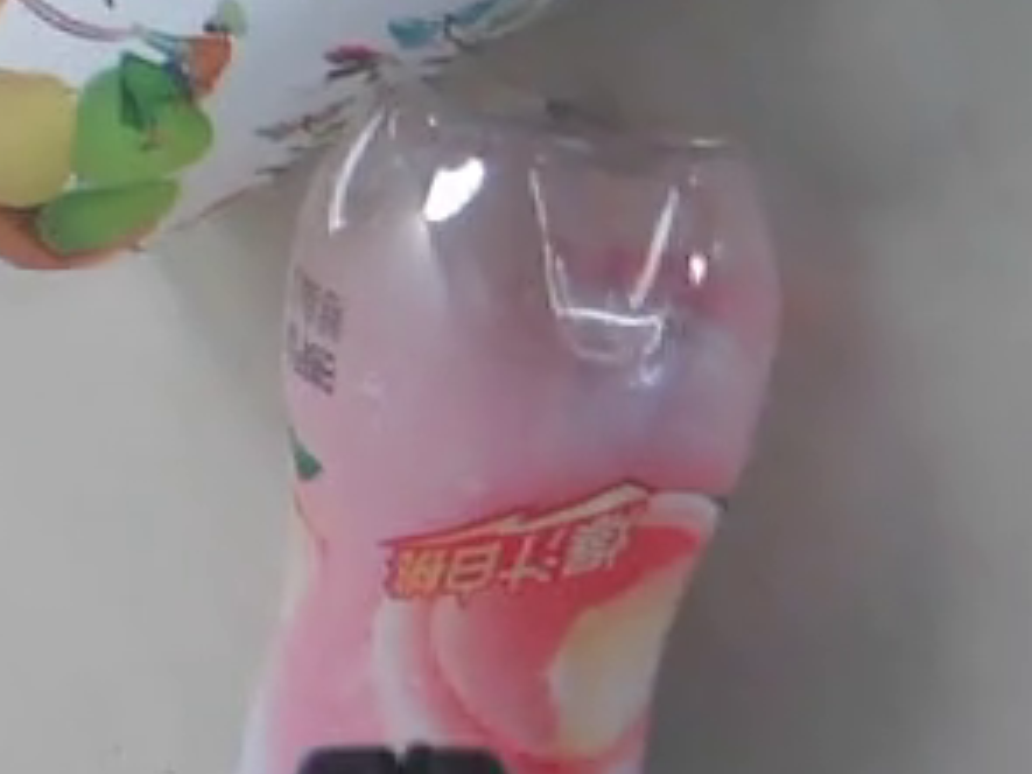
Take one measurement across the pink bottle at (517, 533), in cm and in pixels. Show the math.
Physical span ≈ 5.3 cm
Edge pixels: (295, 503), (698, 558)
Span in the image = √((698 - 295)² + (558 - 503)²) = 407 px
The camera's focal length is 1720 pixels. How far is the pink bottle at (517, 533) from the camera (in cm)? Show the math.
Depth = focal length × physical span / span in the image = 1720 × 5.3 / 407 = 22.4 cm
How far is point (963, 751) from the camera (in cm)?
25.6
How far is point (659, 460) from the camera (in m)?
0.210
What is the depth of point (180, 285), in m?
0.304
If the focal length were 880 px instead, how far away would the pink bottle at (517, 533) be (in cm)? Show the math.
Depth = focal length × physical span / span in the image = 880 × 5.3 / 407 = 11.5 cm
